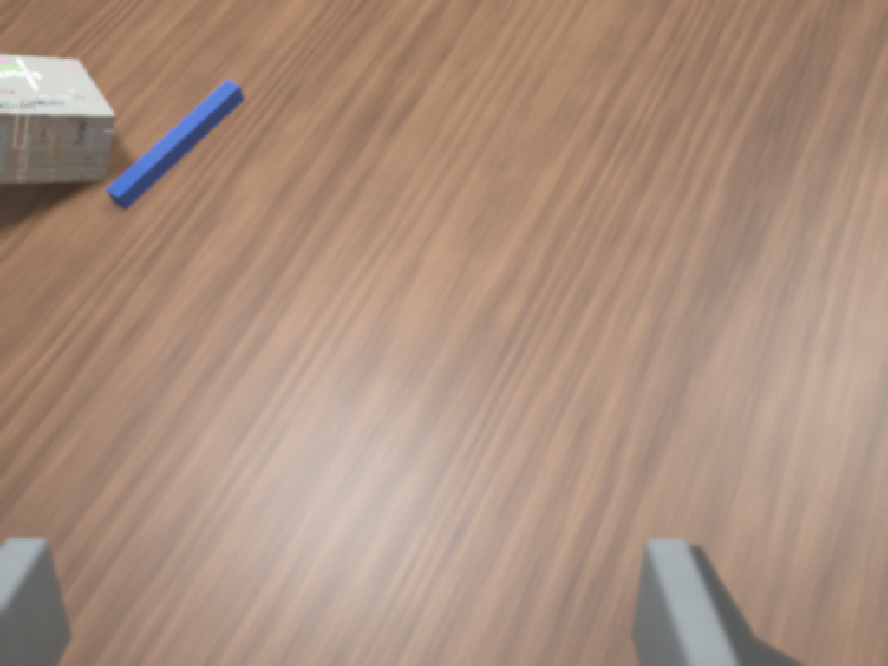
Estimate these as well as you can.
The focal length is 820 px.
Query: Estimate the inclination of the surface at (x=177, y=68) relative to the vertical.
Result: about 90°
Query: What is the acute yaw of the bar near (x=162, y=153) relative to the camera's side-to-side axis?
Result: about 57°
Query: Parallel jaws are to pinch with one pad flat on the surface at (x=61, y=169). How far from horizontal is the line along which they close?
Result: about 0°
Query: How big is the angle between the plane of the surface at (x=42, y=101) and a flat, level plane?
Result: about 32°
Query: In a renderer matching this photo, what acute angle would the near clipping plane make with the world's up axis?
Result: about 59°
